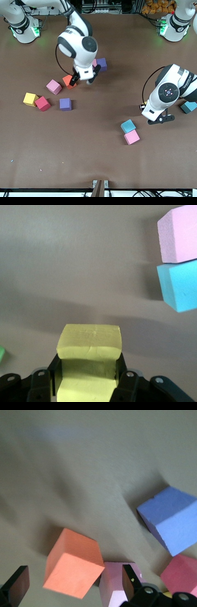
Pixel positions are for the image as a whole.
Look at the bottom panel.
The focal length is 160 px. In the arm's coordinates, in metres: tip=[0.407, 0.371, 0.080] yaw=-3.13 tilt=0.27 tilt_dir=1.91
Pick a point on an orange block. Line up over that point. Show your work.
Orange block: at (73, 563)
Spot straight below the gripper: (73, 527)
Error right in the picture ≈ -0.002 m
Error up in the picture ≈ -0.020 m
Picture right, in the arm's axes = (cos(yaw), sin(yaw)) = (cos(-3.13), sin(-3.13)) = (-1.000, -0.012)
Picture up, in the arm's axes = (-sin(yaw), cos(yaw)) = (0.012, -1.000)
Move = error right · picture right + error up · picture up = -0.002 · (-1.000, -0.012) + (-0.020) · (0.012, -1.000) = (0.002, 0.020) m
Goal = tip + move = (0.407, 0.371) + (0.002, 0.020) = (0.409, 0.391) m
Distance to move = √(0.002² + 0.020²) = 0.02010 m
Lined up to begin with (within 0.02 m)? 0.02010 ≥ 0.02, so no
